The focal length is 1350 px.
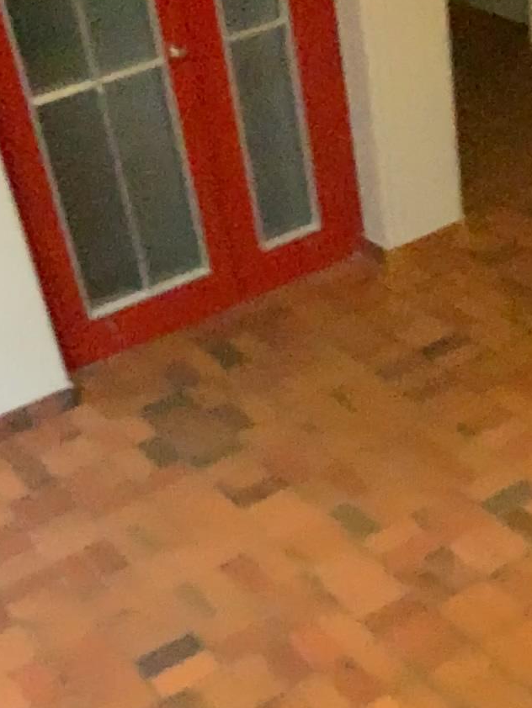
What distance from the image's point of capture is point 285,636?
13.1 feet

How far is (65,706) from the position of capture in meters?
3.89

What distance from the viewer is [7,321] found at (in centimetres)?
504

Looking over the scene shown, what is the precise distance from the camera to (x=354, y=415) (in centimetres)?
492

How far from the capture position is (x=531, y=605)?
3.91m

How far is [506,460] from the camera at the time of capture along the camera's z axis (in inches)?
179
